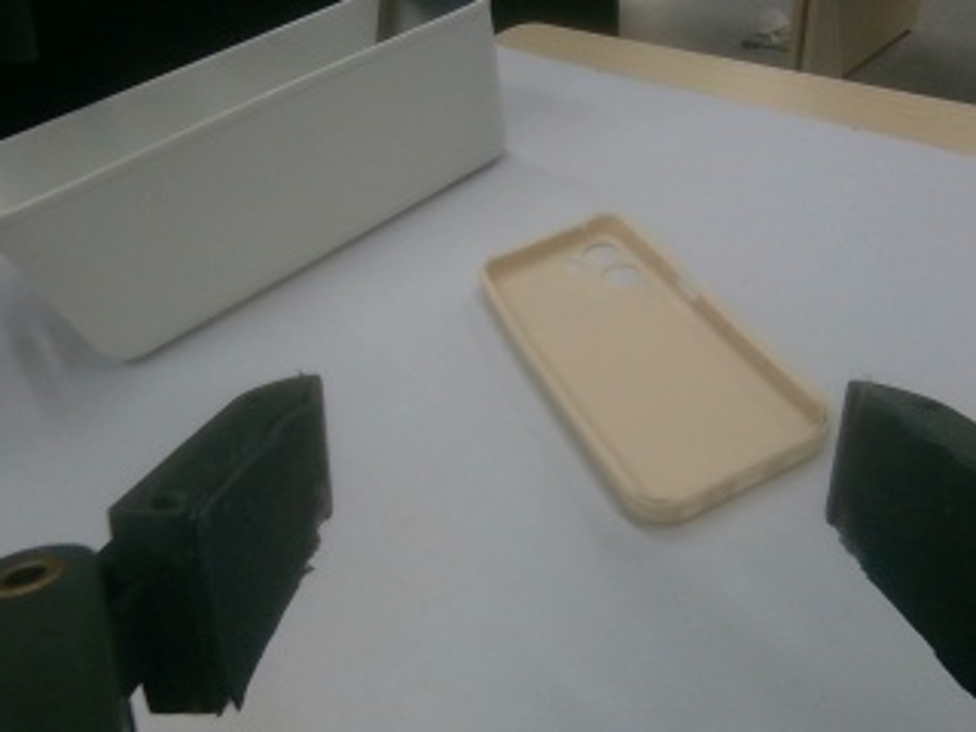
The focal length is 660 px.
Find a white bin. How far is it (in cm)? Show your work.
Location: (178, 190)
Opposite edges: (22, 267), (496, 74)
Size in the image = √((496 − 22)² + (267 − 74)²) = 512 px
Real size ≈ 25.6 cm
Distance = focal length × real size / size in the image = 660 × 25.6 / 512 = 33.0 cm
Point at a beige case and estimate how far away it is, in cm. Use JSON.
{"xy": [690, 413], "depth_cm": 25.1}
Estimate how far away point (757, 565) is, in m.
0.21
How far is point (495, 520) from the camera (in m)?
0.23
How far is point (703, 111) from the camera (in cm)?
41.8
